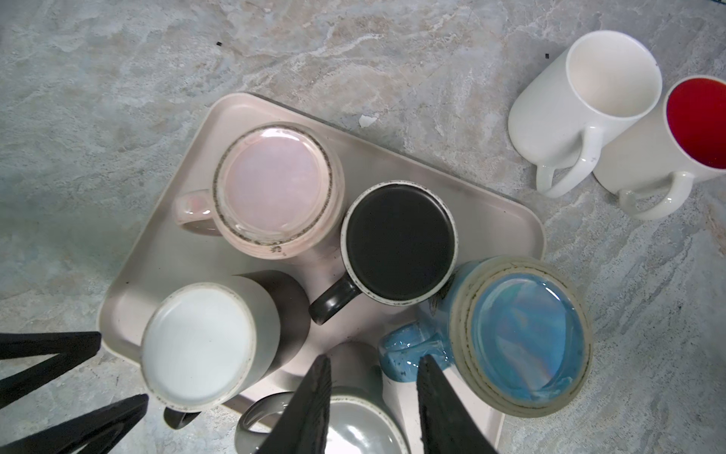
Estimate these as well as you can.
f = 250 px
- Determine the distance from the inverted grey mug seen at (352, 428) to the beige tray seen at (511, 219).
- Approximately 24.5 cm.
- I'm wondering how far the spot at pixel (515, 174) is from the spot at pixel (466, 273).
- Estimated: 18.6 cm.
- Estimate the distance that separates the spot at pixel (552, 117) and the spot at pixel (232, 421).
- 40.0 cm
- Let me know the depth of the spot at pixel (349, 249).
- It's 17.4 cm away.
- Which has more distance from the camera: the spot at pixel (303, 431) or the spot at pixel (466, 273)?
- The spot at pixel (466, 273).
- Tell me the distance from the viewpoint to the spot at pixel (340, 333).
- 25.6 cm from the camera.
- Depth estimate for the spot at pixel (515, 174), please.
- The depth is 29.7 cm.
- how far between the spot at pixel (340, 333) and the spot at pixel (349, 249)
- That's roughly 12.0 cm.
